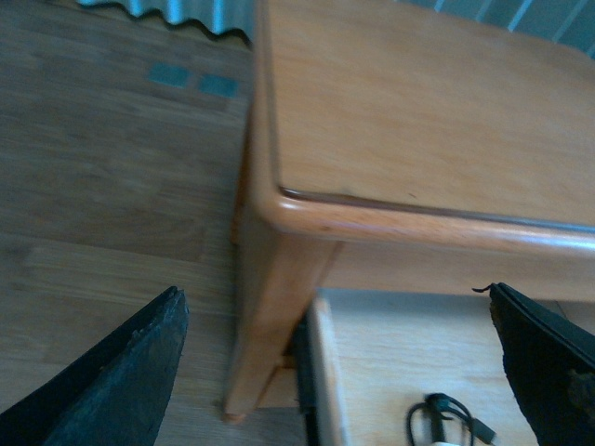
Along the viewing direction, how far away is the surface at x=253, y=334?
A. 62.7 centimetres B. 120.4 centimetres C. 32.7 centimetres
Answer:
C
Along the viewing direction, how far away is the surface at x=89, y=137?
A. 193.7 centimetres B. 98.5 centimetres C. 381.2 centimetres
Answer:
B
Along the viewing direction, how far away is the surface at x=297, y=115?
A. 25.3 centimetres B. 37.2 centimetres
Answer:
A
Along the viewing direction, how far away is the surface at x=173, y=76?
A. 132.0 centimetres B. 62.5 centimetres C. 278.8 centimetres
Answer:
A
Along the viewing direction, how far away is the surface at x=361, y=77?
A. 32.6 centimetres B. 50.7 centimetres
Answer:
A
Along the viewing direction, how far away is the surface at x=178, y=197?
A. 190.7 centimetres B. 91.0 centimetres
Answer:
B
How far does the camera sit from the surface at x=284, y=256?
A. 48.5 centimetres B. 11.6 centimetres C. 99.3 centimetres D. 23.7 centimetres
Answer:
D
